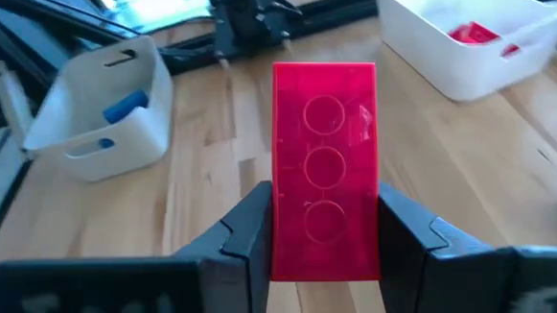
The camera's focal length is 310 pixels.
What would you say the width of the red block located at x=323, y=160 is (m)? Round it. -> 0.03 meters.
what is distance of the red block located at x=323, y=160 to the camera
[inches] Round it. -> 4 inches.
